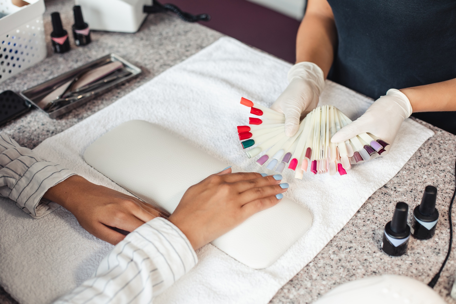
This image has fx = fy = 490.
The true width of the nail polish bottle located at (396,232) is 3.1cm.
The span of the nail polish bottle located at (396,232) along its longest direction is 6.8cm.
Of the pair the metal instrument tray and the white latex glove located at (379,118), the one farther out is the metal instrument tray.
